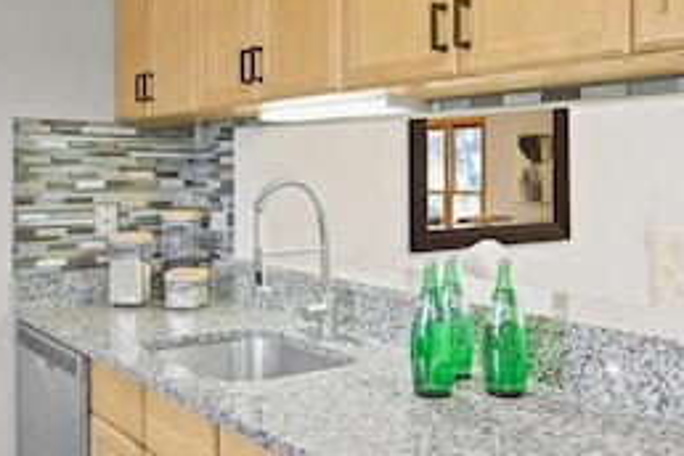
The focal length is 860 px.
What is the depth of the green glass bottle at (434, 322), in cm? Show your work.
Edges: (427, 264), (434, 398)
Real span ≈ 27.0 cm
Span in the image = √((434 − 427)² + (398 − 264)²) = 134 px
Distance from the camera = focal length × real span / span in the image = 860 × 27.0 / 134 = 173.3 cm
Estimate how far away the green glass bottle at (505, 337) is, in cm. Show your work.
Edges: (505, 258), (505, 398)
Real span ≈ 27.4 cm
Span in the image = 398 − 258 = 140 px
Distance from the camera = focal length × real span / span in the image = 860 × 27.4 / 140 = 168.3 cm
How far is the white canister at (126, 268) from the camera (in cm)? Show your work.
Edges: (129, 230), (128, 307)
Real span ≈ 25.2 cm
Span in the image = √((129 − 128)² + (307 − 230)²) = 77 px
Distance from the camera = focal length × real span / span in the image = 860 × 25.2 / 77 = 281.5 cm
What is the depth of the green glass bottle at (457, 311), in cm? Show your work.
Edges: (451, 257), (468, 379)
Real span ≈ 25.7 cm
Span in the image = √((468 − 451)² + (379 − 257)²) = 123 px
Distance from the camera = focal length × real span / span in the image = 860 × 25.7 / 123 = 179.7 cm
